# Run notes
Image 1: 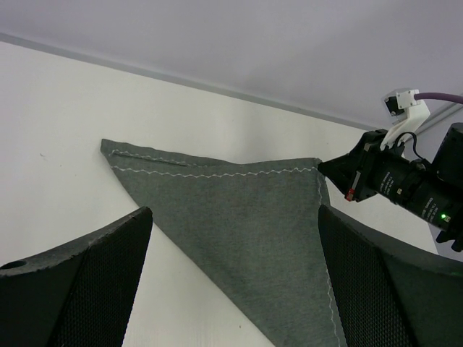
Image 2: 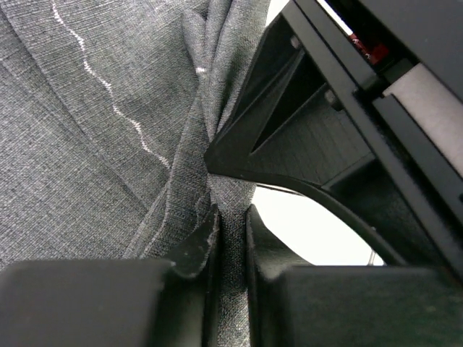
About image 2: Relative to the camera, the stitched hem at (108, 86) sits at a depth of 14.3 cm.
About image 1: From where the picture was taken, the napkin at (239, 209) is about 56.0 cm away.
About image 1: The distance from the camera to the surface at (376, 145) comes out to 36.7 cm.
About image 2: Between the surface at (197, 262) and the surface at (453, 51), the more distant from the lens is the surface at (197, 262).
